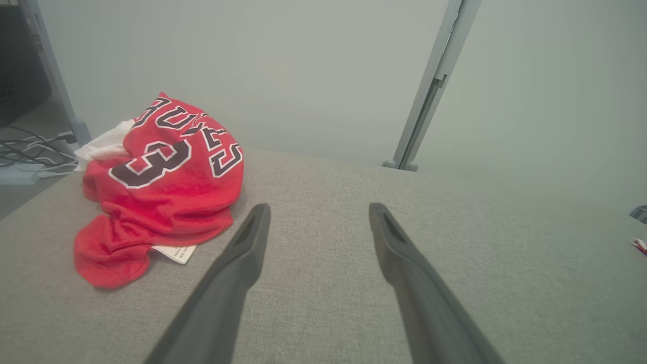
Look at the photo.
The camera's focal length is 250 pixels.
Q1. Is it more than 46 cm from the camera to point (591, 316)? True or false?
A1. False

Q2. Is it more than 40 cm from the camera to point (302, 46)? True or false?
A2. True

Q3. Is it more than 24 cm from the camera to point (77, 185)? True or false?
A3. True

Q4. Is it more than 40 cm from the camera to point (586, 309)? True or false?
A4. False

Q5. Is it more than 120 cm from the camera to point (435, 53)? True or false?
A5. False

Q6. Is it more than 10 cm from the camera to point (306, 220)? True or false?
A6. True

